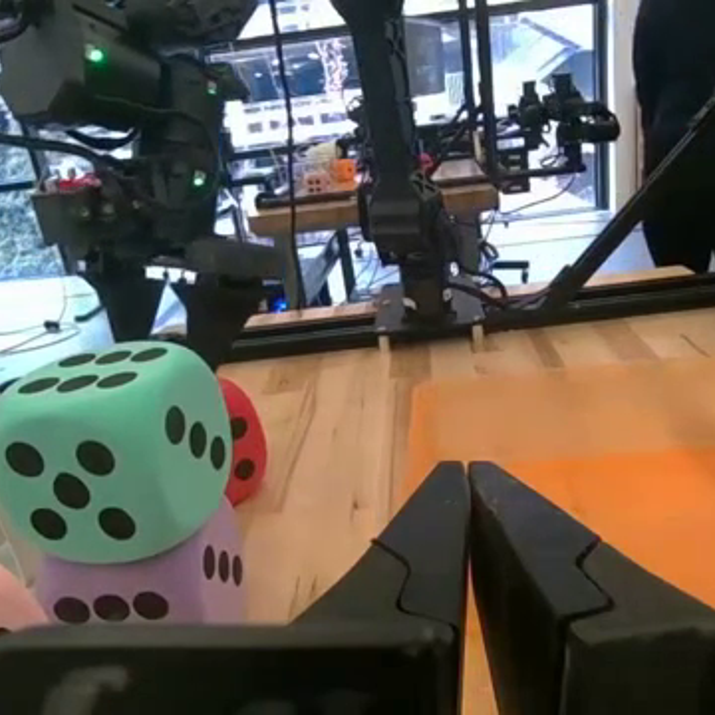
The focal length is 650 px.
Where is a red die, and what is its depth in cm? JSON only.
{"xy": [247, 428], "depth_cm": 46.8}
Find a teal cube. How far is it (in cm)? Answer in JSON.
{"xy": [106, 428], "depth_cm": 25.9}
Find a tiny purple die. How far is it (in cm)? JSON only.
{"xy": [177, 586], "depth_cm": 30.1}
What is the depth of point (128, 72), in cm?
36.6
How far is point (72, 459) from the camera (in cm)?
26.4
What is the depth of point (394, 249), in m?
0.71
